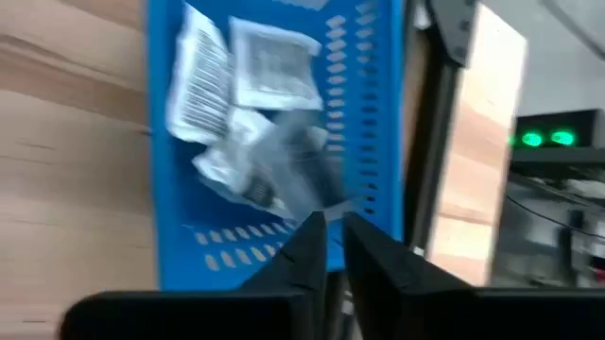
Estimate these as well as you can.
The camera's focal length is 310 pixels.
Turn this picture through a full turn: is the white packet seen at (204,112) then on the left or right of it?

Left.

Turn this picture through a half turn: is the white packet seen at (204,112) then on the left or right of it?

Right.

